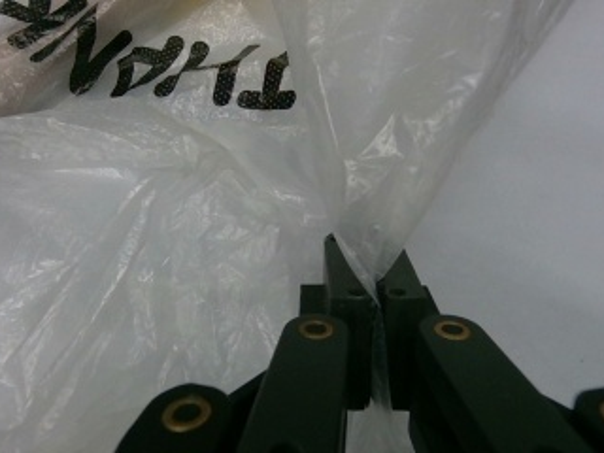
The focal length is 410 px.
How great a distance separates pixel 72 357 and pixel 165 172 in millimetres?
80

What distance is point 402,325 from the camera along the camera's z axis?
0.252 ft

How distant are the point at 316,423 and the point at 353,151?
0.12 metres

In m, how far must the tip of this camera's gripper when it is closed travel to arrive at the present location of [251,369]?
0.05

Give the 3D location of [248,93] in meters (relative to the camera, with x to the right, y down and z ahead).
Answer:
(-0.024, -0.060, 0.185)

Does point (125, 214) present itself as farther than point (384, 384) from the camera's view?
Yes

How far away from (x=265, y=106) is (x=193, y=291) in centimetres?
8.5

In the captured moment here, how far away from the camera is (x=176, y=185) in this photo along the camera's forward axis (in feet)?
0.57

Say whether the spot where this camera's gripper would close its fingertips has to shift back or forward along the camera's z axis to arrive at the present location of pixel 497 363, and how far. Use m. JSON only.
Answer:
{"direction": "back", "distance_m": 0.051}

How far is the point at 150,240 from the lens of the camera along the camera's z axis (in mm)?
169

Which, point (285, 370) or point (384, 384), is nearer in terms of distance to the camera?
point (285, 370)

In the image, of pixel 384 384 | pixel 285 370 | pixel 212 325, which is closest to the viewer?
pixel 285 370

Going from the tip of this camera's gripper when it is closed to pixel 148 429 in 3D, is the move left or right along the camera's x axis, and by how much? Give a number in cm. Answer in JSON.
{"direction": "left", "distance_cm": 3.4}

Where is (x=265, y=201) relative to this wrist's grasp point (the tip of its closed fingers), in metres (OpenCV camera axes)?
(-0.028, -0.019, 0.053)

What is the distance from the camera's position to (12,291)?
0.550ft

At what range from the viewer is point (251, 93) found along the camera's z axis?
18.4 cm

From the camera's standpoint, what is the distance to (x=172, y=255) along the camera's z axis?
0.17m

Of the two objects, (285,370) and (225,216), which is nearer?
(285,370)

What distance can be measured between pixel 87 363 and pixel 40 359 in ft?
0.06

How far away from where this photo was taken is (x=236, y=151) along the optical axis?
0.17 metres

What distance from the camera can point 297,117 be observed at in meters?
0.18

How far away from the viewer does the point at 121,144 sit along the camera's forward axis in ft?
0.60

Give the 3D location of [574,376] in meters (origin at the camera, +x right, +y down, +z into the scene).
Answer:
(0.094, 0.052, 0.137)

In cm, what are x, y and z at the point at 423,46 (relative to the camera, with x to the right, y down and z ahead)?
(5.1, -7.5, 16.7)

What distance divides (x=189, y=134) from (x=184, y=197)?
0.097ft

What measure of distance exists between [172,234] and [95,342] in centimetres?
4.9

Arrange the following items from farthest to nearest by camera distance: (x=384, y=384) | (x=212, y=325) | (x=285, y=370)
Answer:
(x=212, y=325) > (x=384, y=384) > (x=285, y=370)
